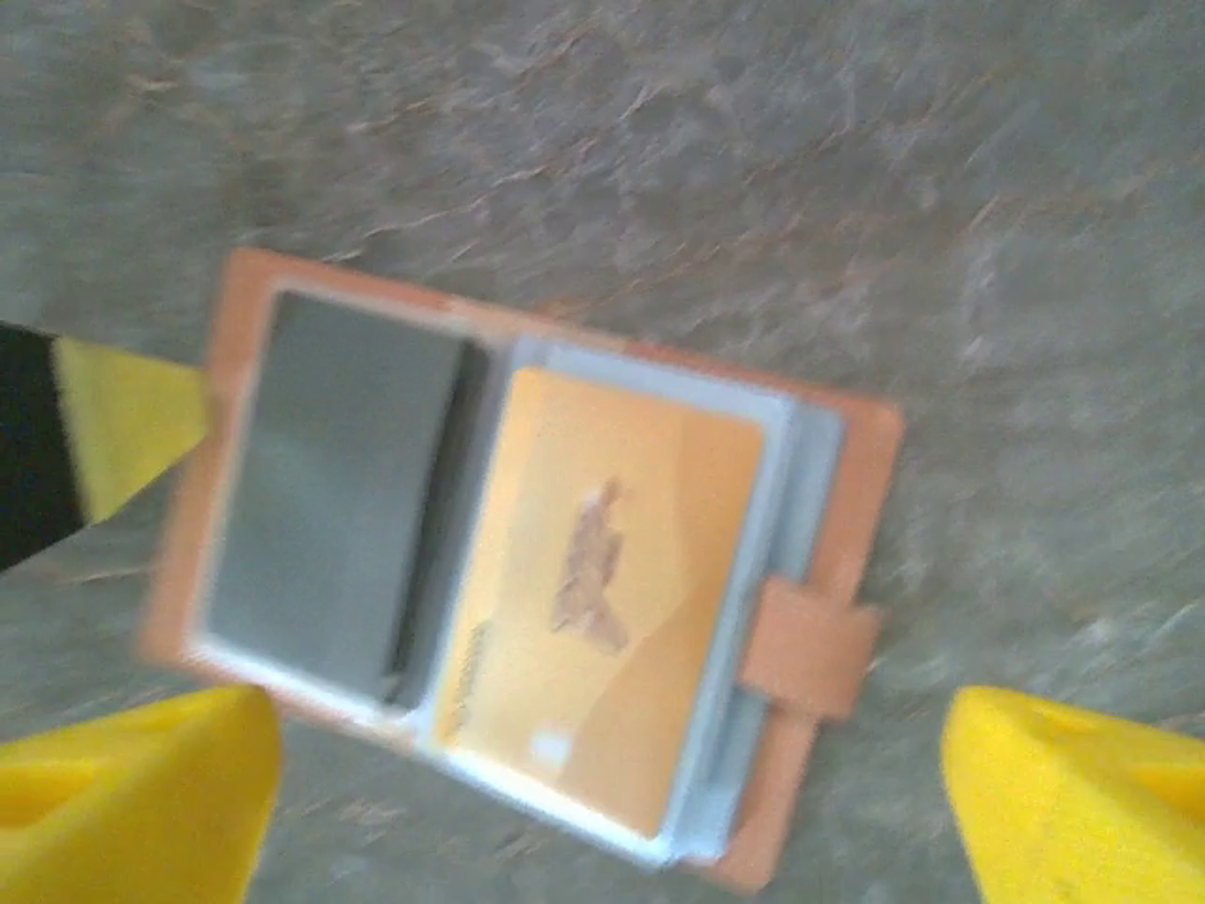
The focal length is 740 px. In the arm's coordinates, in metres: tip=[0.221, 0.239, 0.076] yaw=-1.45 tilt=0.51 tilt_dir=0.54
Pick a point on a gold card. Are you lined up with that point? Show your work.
Gold card: pixel (616, 488)
Going straight down, the gripper lands at: (670, 630)
Offset right in the picture ≈ -0.011 m
Offset up in the picture ≈ 0.027 m
Picture right, in the arm's axes = (cos(yaw), sin(yaw)) = (cos(-1.45), sin(-1.45)) = (0.121, -0.993)
Picture up, in the arm's axes = (-sin(yaw), cos(yaw)) = (0.993, 0.121)
Move = offset right · picture right + offset up · picture up = -0.011 · (0.121, -0.993) + 0.027 · (0.993, 0.121) = (0.025, 0.014) m
Goal = tip + move = (0.221, 0.239) + (0.025, 0.014) = (0.246, 0.253) m
Length of the move = √(0.025² + 0.014²) = 0.029 m
Lined up (within 0.02 m)? 0.029 ≥ 0.02, so no
